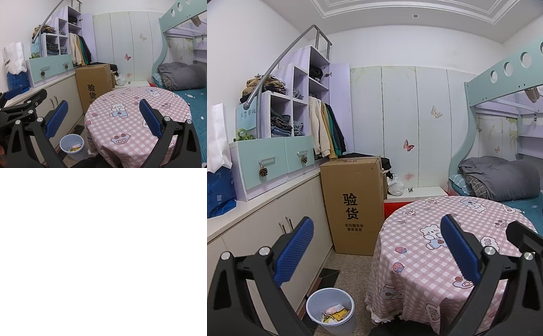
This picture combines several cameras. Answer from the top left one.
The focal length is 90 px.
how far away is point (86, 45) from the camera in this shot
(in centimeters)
Maybe 158.7 cm.
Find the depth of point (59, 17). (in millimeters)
Around 948 mm.
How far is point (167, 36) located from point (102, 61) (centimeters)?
Somewhere around 148.4 cm.
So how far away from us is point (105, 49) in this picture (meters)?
It's roughly 1.706 m from the lens.
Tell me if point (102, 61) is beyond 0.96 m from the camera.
yes
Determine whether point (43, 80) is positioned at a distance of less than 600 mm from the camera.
no
